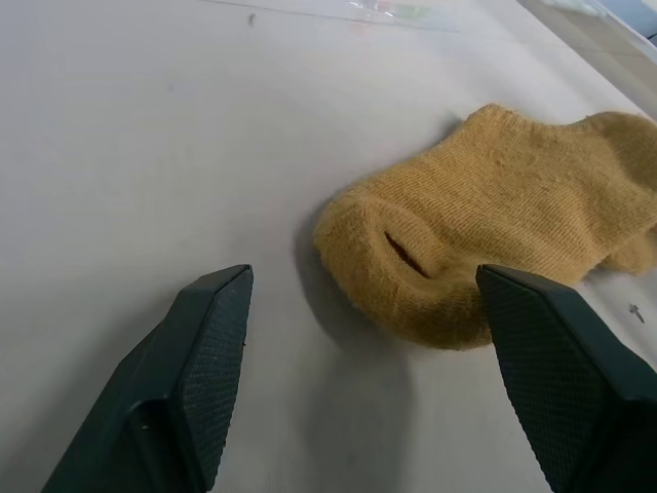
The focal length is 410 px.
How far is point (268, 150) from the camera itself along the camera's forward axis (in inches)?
5.64

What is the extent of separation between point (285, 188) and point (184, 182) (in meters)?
0.03

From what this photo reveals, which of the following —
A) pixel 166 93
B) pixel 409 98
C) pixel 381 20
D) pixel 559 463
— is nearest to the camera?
pixel 559 463

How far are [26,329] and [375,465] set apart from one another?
8.1 cm

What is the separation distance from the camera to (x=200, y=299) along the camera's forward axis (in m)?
0.08

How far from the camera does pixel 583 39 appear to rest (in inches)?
17.61

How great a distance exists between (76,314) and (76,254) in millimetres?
17

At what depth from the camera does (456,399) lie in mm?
106

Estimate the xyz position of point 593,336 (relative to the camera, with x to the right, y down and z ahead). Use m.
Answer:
(0.043, 0.014, 0.065)

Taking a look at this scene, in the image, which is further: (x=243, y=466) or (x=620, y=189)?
(x=620, y=189)

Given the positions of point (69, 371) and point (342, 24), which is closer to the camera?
point (69, 371)

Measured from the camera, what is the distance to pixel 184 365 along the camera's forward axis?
0.205 feet

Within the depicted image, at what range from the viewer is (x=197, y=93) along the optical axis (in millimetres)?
149

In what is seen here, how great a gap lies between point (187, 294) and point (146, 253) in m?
0.03

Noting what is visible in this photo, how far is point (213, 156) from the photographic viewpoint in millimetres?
132

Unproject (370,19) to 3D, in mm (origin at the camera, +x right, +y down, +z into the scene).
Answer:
(25, -145, 252)

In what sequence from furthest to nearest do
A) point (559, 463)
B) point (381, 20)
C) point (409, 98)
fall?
point (381, 20) > point (409, 98) > point (559, 463)

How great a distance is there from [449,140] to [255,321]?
118 mm

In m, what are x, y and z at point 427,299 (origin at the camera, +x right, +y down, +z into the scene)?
(0.025, 0.013, 0.103)

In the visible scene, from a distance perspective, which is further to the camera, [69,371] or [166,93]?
[166,93]

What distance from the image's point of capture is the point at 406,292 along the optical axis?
0.10 m

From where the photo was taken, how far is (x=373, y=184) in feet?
0.46

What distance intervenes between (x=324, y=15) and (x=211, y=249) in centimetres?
18.3
